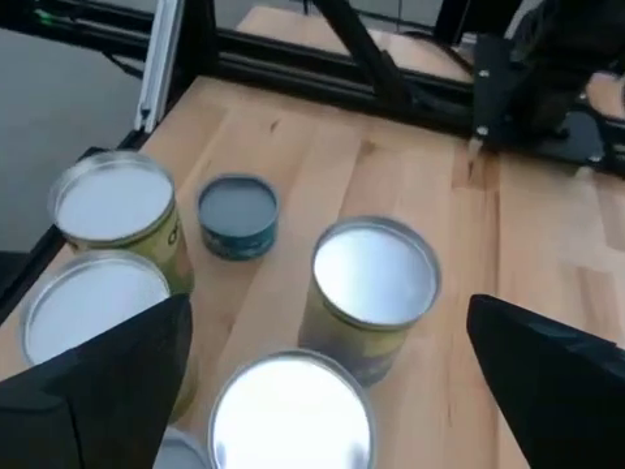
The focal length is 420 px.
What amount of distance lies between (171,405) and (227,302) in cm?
21.9

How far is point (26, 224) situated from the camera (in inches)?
51.47

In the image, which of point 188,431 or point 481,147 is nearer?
point 188,431

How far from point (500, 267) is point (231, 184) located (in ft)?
0.756

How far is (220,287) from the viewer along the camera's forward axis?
0.314 m

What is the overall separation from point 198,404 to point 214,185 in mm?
163

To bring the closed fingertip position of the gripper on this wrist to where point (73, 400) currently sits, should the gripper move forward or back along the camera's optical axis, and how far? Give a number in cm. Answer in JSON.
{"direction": "back", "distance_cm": 5.2}

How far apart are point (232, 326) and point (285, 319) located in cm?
3.8

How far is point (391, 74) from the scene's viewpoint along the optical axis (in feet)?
1.395

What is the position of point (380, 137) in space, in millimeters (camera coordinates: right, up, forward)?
(70, 100, 437)

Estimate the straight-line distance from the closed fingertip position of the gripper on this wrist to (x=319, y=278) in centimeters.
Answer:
10.7

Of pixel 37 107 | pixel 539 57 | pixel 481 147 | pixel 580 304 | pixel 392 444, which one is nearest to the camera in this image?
pixel 392 444

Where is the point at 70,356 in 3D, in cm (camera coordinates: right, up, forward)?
(-4.1, -2.1, 6.9)

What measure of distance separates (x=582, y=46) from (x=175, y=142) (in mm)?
362

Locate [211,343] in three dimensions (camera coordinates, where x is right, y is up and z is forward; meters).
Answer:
(-0.070, -0.075, 0.287)

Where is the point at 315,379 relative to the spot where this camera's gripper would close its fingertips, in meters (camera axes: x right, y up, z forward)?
(-0.005, -0.044, 0.073)

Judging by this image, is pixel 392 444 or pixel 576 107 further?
pixel 576 107

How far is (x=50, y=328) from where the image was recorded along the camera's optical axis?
7.36 inches

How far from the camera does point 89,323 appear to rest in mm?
189

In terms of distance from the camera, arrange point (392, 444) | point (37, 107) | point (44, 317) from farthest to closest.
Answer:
point (37, 107) > point (392, 444) > point (44, 317)

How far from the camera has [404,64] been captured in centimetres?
52.1

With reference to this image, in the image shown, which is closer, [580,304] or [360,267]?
[360,267]

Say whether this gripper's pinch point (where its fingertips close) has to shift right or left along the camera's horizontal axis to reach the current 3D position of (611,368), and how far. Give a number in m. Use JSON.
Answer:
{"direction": "right", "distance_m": 0.041}

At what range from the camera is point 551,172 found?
0.428m

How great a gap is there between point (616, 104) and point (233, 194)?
18.48 inches

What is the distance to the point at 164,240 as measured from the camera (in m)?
0.241

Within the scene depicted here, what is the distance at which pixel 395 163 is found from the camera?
16.31 inches
